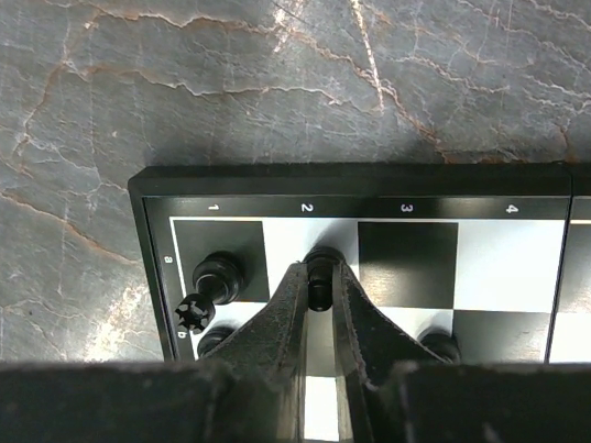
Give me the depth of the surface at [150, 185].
16.3 cm

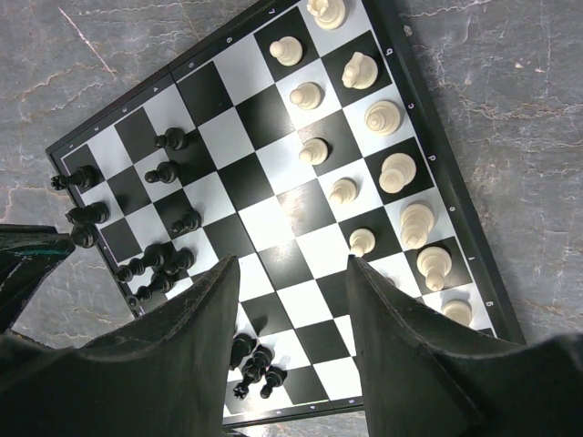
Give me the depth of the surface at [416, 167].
22.5 cm

